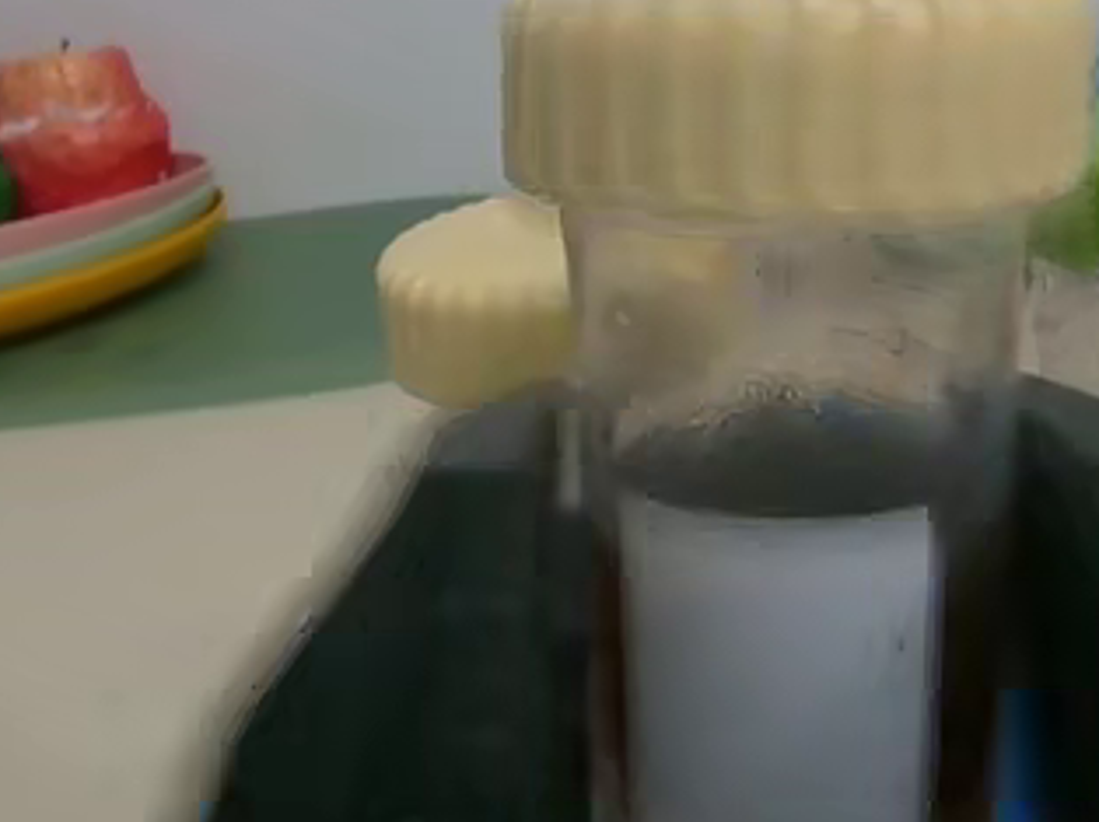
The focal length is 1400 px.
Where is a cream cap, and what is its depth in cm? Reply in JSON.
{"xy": [761, 96], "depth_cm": 7.2}
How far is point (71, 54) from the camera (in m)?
0.549
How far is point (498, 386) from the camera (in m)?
0.122
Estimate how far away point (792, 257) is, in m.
0.080
